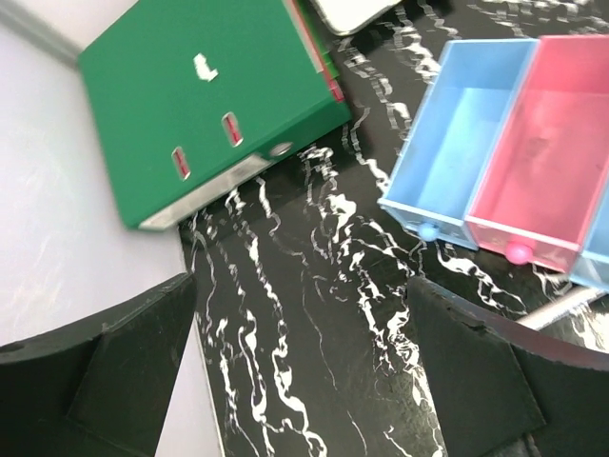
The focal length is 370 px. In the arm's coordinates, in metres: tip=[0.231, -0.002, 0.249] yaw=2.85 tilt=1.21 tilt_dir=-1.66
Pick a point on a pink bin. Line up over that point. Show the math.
Pink bin: at (531, 213)
Going straight down, the gripper lands at: (420, 318)
Error right in the image ≈ 0.105 m
Error up in the image ≈ 0.089 m
Image right, in the arm's axes = (cos(yaw), sin(yaw)) = (cos(2.85), sin(2.85)) = (-0.958, 0.287)
Image up, in the arm's axes = (-sin(yaw), cos(yaw)) = (-0.287, -0.958)
Move = error right * image right + error up * image up = 0.105 * (-0.958, 0.287) + 0.089 * (-0.287, -0.958) = (-0.126, -0.055) m
New position = tip + move = (0.231, -0.002) + (-0.126, -0.055) = (0.105, -0.057) m
Distance to move = sqrt((-0.126)^2 + (-0.055)^2) = 0.137 m
Lined up already (within 0.02 m)? 0.137 >= 0.02, so no
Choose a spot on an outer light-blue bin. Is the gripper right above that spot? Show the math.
Outer light-blue bin: at (468, 102)
Going straight down, the gripper lands at: (420, 318)
Error right in the image ≈ 0.066 m
Error up in the image ≈ 0.218 m
Image right, in the arm's axes = (cos(yaw), sin(yaw)) = (cos(2.85), sin(2.85)) = (-0.958, 0.287)
Image up, in the arm's axes = (-sin(yaw), cos(yaw)) = (-0.287, -0.958)
Move = error right * image right + error up * image up = 0.066 * (-0.958, 0.287) + 0.218 * (-0.287, -0.958) = (-0.126, -0.190) m
New position = tip + move = (0.231, -0.002) + (-0.126, -0.190) = (0.105, -0.192) m
Distance to move = sqrt((-0.126)^2 + (-0.190)^2) = 0.228 m
Lined up (within 0.02 m)? 0.228 >= 0.02, so no
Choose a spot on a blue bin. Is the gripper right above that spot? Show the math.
Blue bin: at (591, 270)
Going straight down, the gripper lands at: (420, 318)
Error right in the image ≈ 0.130 m
Error up in the image ≈ 0.026 m
Image right, in the arm's axes = (cos(yaw), sin(yaw)) = (cos(2.85), sin(2.85)) = (-0.958, 0.287)
Image up, in the arm's axes = (-sin(yaw), cos(yaw)) = (-0.287, -0.958)
Move = error right * image right + error up * image up = 0.130 * (-0.958, 0.287) + 0.026 * (-0.287, -0.958) = (-0.132, 0.012) m
New position = tip + move = (0.231, -0.002) + (-0.132, 0.012) = (0.099, 0.010) m
Distance to move = sqrt((-0.132)^2 + 0.012^2) = 0.133 m
Lined up (within 0.02 m)? 0.133 >= 0.02, so no
